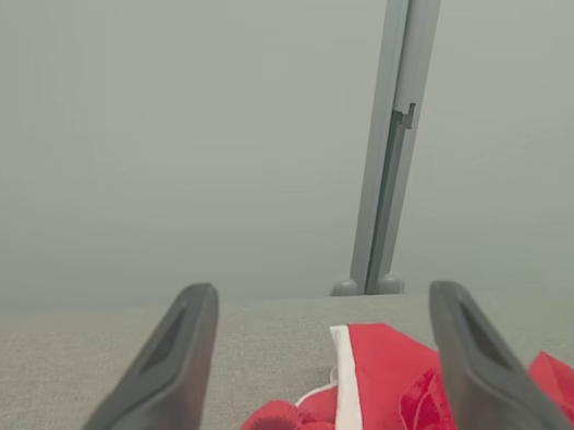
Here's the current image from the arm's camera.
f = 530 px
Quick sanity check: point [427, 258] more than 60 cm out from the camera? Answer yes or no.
Yes
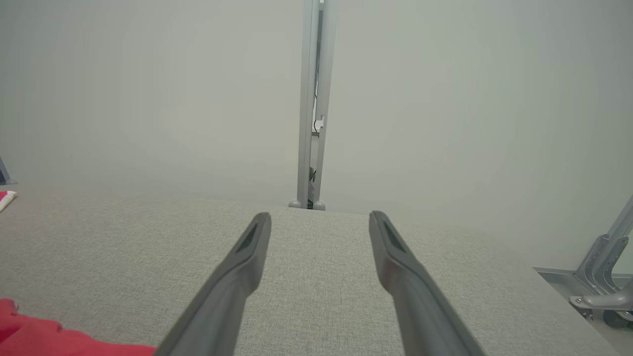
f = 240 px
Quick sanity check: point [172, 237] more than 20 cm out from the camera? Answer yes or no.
Yes
